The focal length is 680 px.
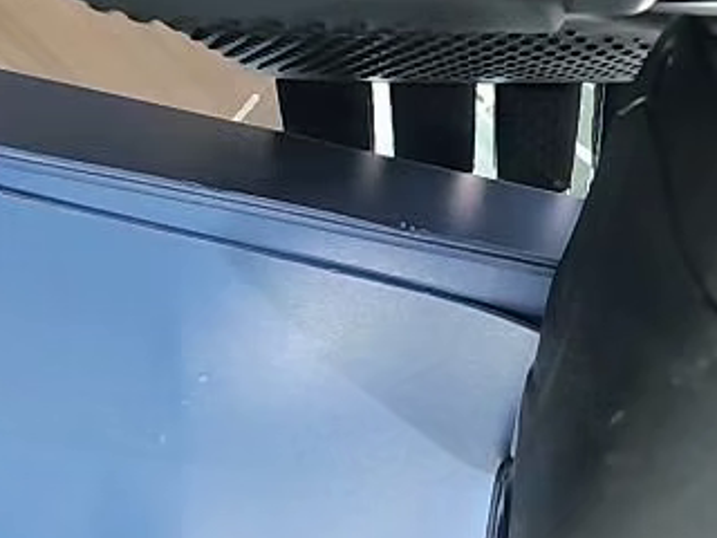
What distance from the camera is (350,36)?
81 millimetres

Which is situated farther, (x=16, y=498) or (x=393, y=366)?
(x=16, y=498)

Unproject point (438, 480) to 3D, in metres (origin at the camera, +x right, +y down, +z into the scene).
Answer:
(0.016, 0.041, 0.137)

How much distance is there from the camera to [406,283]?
0.104 meters

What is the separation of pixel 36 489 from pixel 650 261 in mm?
128

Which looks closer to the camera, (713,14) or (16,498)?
(713,14)

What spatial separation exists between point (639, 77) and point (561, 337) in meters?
0.033

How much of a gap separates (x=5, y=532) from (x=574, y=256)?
0.131 meters

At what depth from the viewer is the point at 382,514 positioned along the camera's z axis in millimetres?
146

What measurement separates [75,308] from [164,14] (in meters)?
0.063

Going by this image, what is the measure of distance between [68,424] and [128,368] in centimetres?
1.9

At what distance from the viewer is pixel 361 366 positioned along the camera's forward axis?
0.388 ft

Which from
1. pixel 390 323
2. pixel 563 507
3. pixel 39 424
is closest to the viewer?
pixel 563 507

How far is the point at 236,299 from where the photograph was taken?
0.112m

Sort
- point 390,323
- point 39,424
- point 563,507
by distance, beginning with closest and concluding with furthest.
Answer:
point 563,507
point 390,323
point 39,424

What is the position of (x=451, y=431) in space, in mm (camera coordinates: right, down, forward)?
(17, 29, 126)

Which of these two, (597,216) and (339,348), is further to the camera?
(339,348)

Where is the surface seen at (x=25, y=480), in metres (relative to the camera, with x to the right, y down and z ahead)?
(-0.059, 0.038, 0.146)

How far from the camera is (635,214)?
6.5 centimetres

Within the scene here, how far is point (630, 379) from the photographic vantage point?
0.232ft

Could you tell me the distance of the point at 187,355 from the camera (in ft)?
0.401

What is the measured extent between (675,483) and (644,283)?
0.025 metres

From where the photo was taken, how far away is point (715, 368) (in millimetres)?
62
